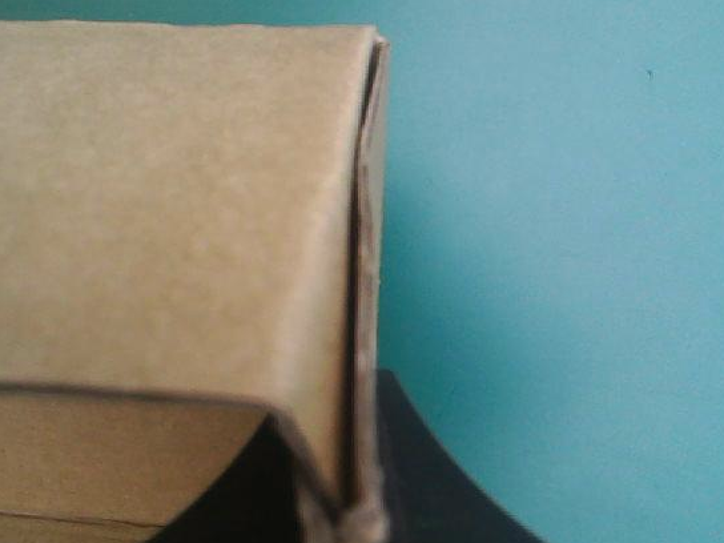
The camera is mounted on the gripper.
the point at (x=502, y=518) distance to camera: 3 in
the point at (x=439, y=542) compared to the point at (x=395, y=272), nearer: the point at (x=439, y=542)
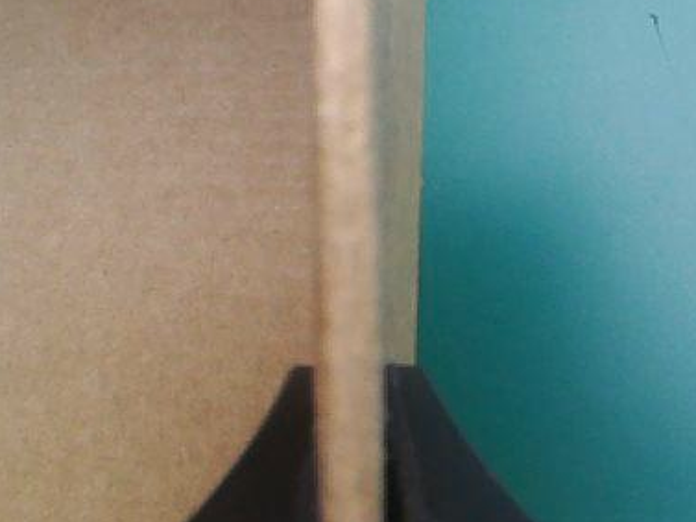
the point at (x=650, y=61) distance to camera: 11 in
the point at (x=283, y=521) compared to the point at (x=444, y=220), nearer: the point at (x=283, y=521)
